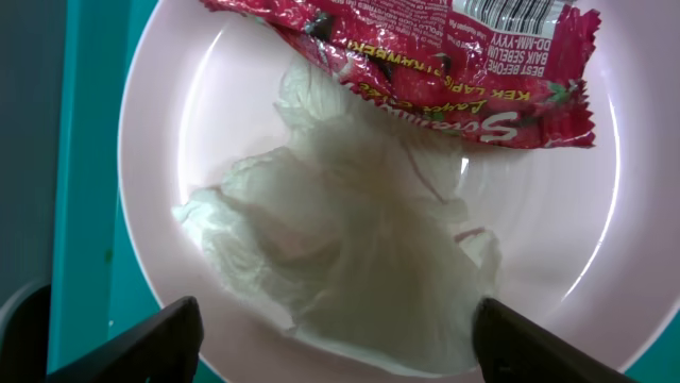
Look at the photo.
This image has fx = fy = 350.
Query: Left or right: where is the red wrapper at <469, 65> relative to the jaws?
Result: Right, as far as I can tell.
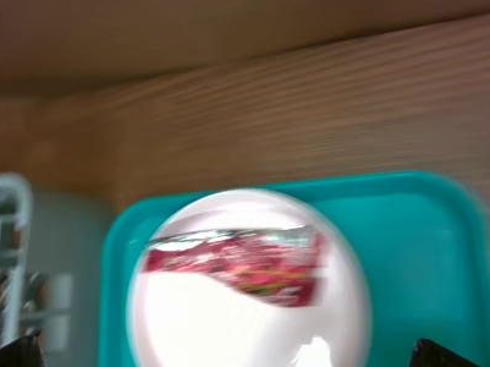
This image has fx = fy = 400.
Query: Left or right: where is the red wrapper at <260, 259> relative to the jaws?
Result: Right, as far as I can tell.
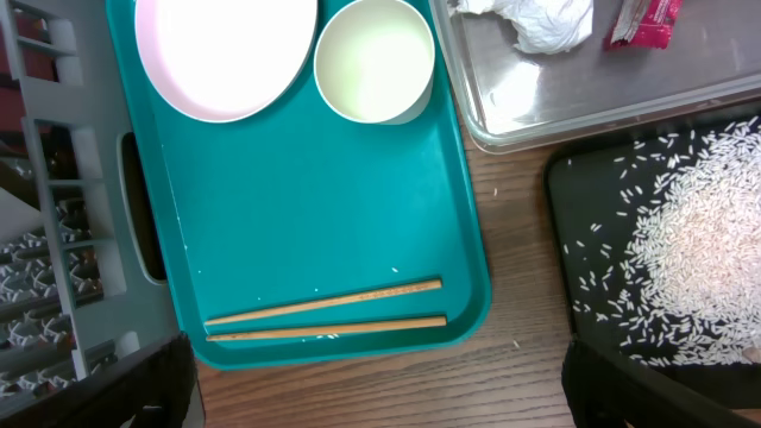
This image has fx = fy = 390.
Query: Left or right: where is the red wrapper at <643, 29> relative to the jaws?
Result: Right, as far as I can tell.
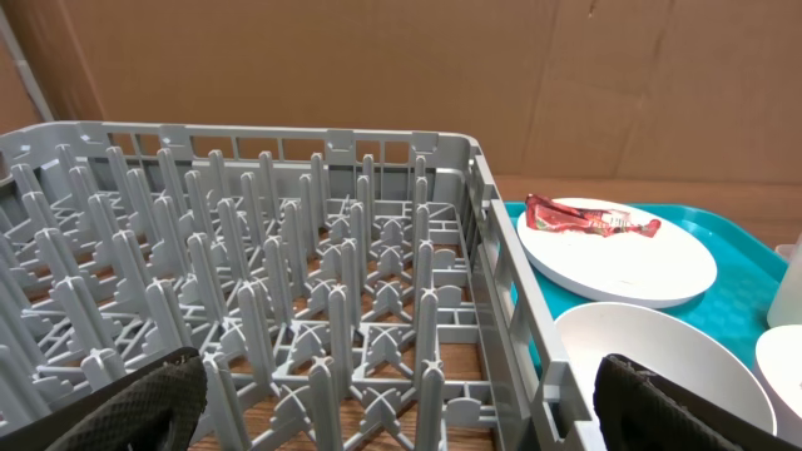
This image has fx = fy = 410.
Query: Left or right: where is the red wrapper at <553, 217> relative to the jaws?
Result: Right, as far as I can tell.
